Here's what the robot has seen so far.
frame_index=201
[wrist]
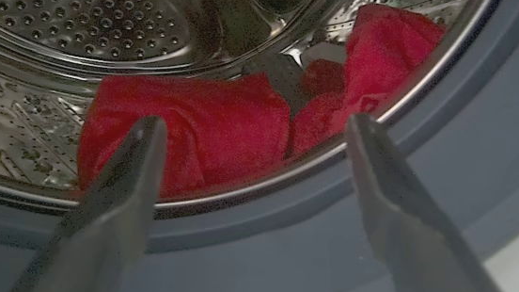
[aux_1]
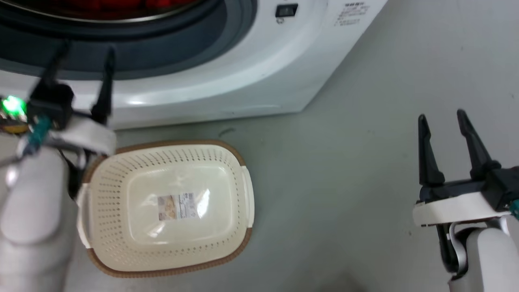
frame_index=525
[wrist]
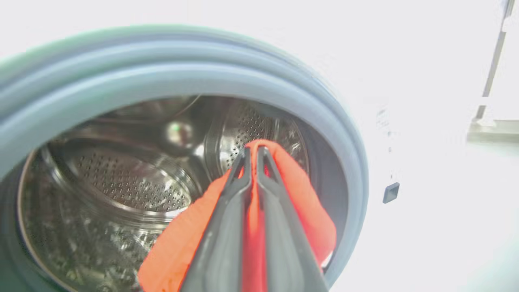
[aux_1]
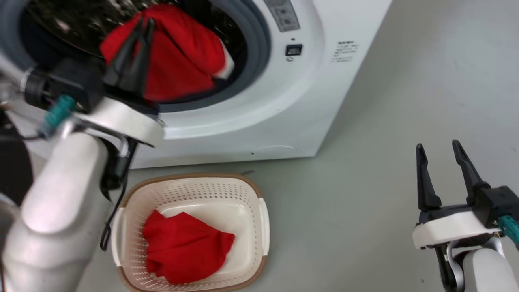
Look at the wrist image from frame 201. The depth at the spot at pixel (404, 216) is 0.077 m.
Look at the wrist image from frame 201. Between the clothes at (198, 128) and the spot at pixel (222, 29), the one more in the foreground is the clothes at (198, 128).
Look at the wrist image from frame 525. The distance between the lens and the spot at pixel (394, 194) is 0.235 m.
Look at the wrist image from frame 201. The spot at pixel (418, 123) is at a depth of 0.236 m.
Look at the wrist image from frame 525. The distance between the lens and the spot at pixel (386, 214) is 0.242 m.
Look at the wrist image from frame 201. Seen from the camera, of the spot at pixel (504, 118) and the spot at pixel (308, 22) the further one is the spot at pixel (308, 22).
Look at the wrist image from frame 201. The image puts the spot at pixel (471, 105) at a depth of 0.215 m.
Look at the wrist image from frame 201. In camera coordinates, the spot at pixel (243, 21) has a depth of 0.532 m.
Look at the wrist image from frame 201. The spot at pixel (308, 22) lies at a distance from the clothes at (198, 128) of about 0.275 m.
